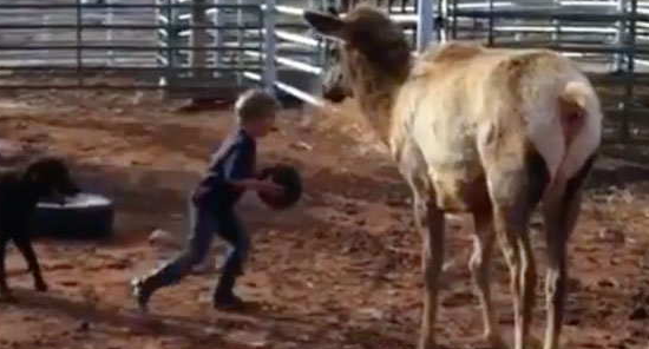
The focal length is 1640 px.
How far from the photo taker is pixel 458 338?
7335mm

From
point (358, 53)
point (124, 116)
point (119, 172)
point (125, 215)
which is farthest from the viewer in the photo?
point (124, 116)

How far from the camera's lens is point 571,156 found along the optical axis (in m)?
5.83

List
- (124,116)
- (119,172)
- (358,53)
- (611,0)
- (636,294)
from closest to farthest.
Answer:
(358,53), (636,294), (119,172), (124,116), (611,0)

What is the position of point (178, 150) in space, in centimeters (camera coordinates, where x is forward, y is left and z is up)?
(1406, 125, 21)

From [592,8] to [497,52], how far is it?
1723cm

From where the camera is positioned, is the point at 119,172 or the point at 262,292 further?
the point at 119,172

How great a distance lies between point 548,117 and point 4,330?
9.53ft

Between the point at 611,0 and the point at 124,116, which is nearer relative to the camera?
the point at 124,116

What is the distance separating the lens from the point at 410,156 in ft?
21.9

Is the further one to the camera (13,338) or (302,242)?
(302,242)

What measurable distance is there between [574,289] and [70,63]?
1586cm

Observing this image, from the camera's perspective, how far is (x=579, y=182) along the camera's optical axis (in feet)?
19.7

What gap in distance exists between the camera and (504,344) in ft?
21.3

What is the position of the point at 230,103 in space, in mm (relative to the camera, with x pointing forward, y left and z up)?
(18562, 1060, 807)

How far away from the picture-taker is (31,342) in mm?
7129

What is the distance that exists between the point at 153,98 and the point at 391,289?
11.4 metres

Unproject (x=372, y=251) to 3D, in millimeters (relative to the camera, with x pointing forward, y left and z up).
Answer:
(9476, -276, -446)

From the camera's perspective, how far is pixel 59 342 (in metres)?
7.15

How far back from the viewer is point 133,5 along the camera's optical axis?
1927 centimetres

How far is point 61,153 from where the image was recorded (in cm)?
1350

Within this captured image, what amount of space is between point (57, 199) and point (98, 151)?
14.2 feet

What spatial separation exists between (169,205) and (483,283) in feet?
15.8
